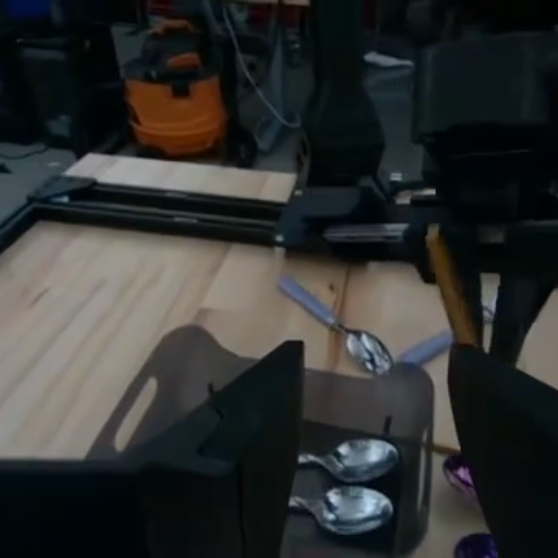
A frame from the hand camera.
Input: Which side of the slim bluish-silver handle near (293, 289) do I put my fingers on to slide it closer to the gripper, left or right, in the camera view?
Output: Left
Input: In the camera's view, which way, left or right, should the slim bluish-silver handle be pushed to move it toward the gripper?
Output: Right
